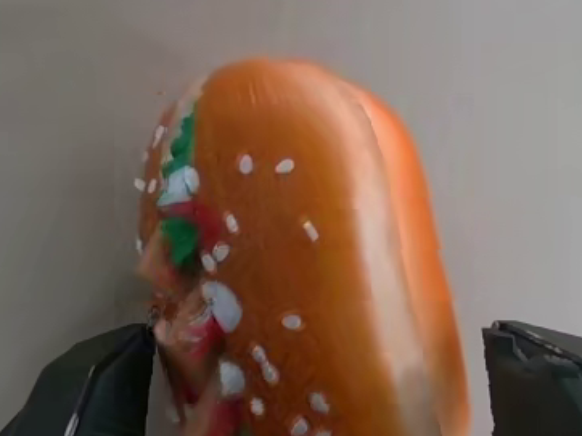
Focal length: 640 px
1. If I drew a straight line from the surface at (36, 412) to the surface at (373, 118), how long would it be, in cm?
5.8 cm
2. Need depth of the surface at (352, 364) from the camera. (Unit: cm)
7.9 cm
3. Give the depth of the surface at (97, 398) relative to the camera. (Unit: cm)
7.3 cm
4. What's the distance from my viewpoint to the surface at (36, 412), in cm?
6.7 cm
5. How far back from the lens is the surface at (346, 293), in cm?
7.9 cm
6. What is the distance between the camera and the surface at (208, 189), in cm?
8.6 cm
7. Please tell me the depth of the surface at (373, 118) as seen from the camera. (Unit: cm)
9.0 cm
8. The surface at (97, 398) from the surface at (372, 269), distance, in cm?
3.7 cm
